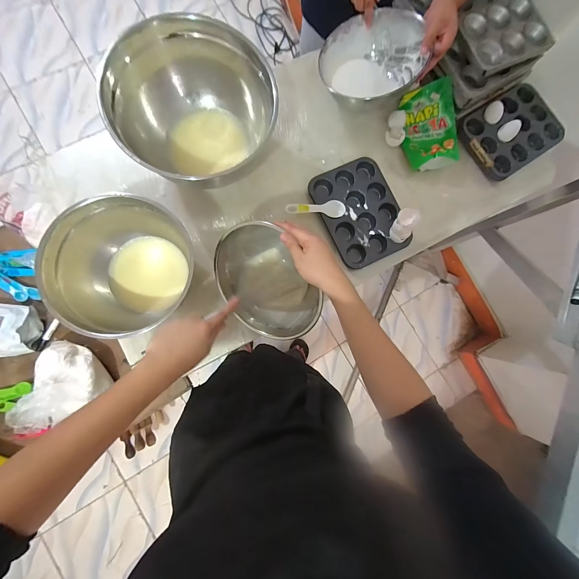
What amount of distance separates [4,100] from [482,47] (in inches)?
81.15

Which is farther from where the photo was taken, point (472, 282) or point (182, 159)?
point (472, 282)

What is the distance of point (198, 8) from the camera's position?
1460mm

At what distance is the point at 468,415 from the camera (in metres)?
1.382

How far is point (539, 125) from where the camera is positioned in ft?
2.176

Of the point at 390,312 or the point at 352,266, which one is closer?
the point at 352,266

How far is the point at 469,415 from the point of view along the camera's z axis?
1.377 metres

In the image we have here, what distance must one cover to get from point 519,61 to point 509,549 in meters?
0.907

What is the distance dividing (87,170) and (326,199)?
56.8cm

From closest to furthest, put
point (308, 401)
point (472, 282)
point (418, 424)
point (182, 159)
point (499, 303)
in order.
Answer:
point (418, 424) < point (308, 401) < point (182, 159) < point (499, 303) < point (472, 282)

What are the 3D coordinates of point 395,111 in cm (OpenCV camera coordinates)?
(27.4, -45.9, 64.9)

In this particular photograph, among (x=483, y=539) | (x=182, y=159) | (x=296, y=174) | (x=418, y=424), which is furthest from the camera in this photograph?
(x=296, y=174)

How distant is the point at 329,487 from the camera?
0.305 m

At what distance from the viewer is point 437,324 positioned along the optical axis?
4.413ft

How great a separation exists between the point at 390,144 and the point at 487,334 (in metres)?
1.142

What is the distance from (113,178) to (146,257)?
0.223 metres

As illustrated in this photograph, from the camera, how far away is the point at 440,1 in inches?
19.46

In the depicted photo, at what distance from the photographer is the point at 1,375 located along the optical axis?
24.06 inches

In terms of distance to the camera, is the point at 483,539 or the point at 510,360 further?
the point at 510,360

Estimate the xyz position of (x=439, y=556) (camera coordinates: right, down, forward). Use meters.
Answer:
(0.136, 0.243, 0.229)

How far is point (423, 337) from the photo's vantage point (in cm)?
135.3

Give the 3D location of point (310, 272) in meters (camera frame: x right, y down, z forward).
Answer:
(0.031, -0.025, 0.369)

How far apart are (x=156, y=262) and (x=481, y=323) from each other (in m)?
1.493
